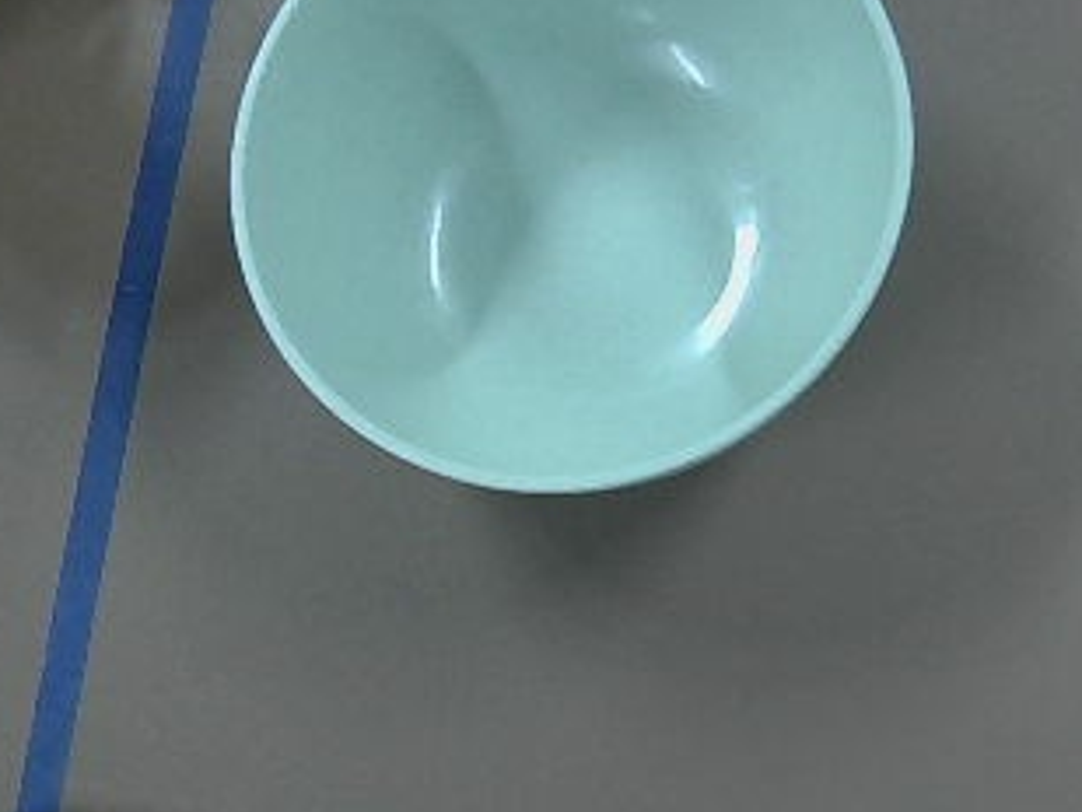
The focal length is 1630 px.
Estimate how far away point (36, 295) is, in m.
0.389
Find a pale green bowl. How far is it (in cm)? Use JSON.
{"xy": [572, 138], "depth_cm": 36.9}
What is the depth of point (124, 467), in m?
0.378
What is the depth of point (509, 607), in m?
0.361
